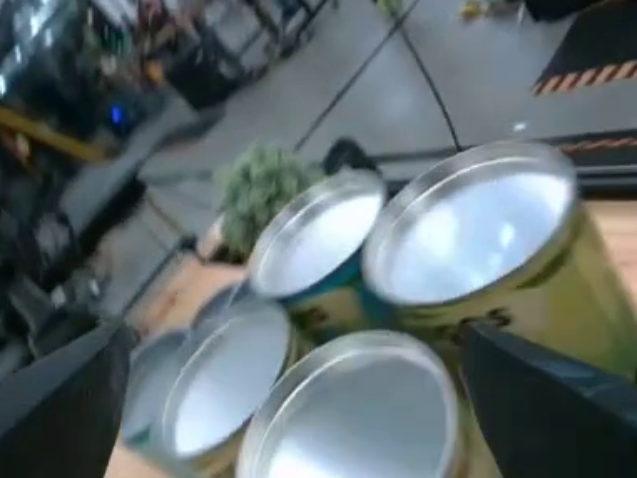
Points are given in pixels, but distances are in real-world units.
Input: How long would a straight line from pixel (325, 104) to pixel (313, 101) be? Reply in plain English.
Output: The distance is about 0.20 m.
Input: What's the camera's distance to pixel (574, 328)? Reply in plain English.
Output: Approximately 0.17 m.
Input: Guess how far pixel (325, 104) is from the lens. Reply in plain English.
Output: Maybe 3.52 m.
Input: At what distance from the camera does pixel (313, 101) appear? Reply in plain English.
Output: Roughly 3.69 m from the viewpoint.
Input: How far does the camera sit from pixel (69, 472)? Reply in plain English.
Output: Pixel (69, 472) sits about 0.07 m away.
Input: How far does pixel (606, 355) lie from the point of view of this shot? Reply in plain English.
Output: 0.18 m from the camera.
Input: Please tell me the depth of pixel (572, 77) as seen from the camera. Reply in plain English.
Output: Pixel (572, 77) sits about 2.18 m away.
